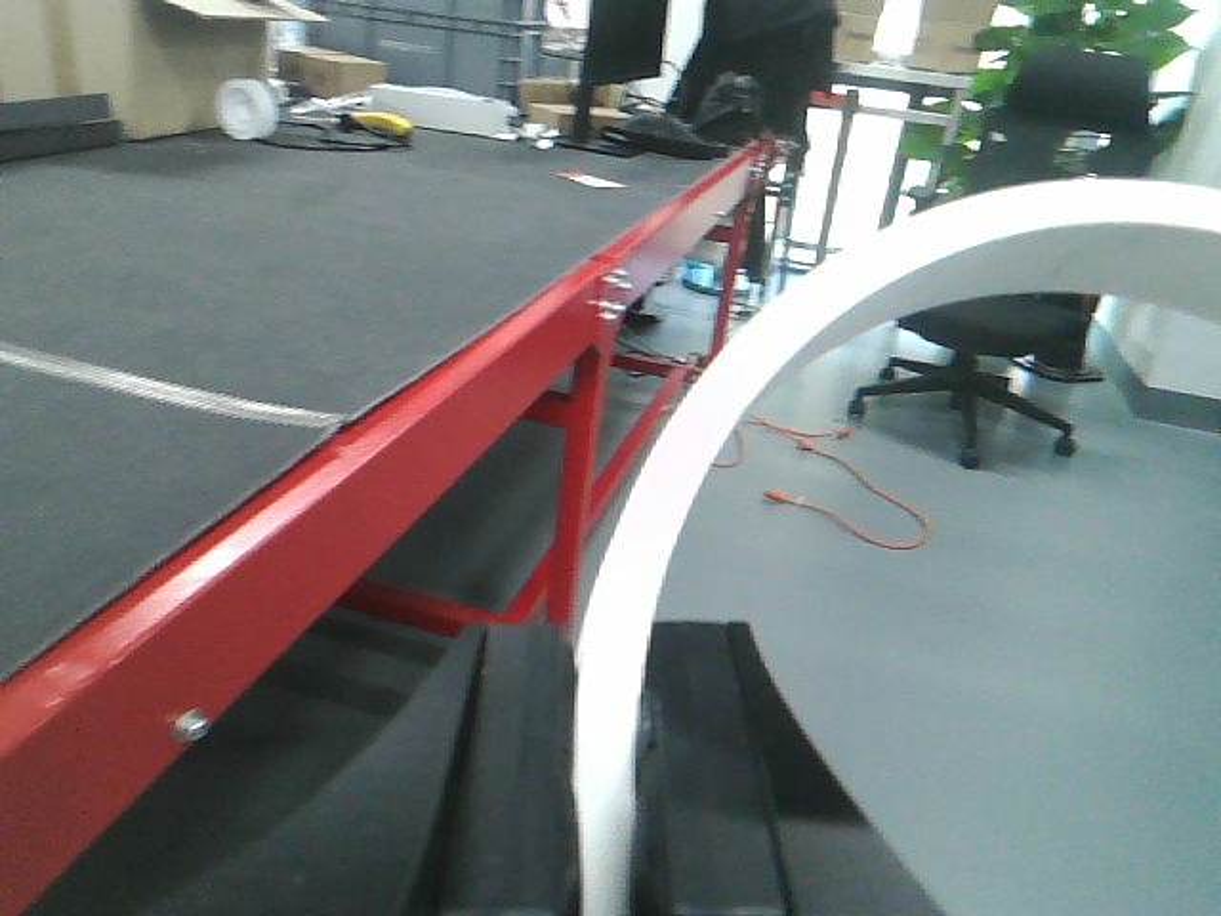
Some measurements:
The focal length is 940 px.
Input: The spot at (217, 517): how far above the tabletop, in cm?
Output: 1.7 cm
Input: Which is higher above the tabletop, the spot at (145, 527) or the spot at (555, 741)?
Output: the spot at (555, 741)
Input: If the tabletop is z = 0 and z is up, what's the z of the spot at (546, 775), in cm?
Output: 26.3 cm
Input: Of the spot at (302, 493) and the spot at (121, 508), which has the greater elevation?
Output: the spot at (121, 508)
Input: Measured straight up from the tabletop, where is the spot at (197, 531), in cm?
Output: 2.4 cm
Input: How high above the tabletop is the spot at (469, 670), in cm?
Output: 26.3 cm
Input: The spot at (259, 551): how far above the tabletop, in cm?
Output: 0.0 cm
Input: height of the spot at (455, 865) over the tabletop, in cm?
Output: 26.2 cm
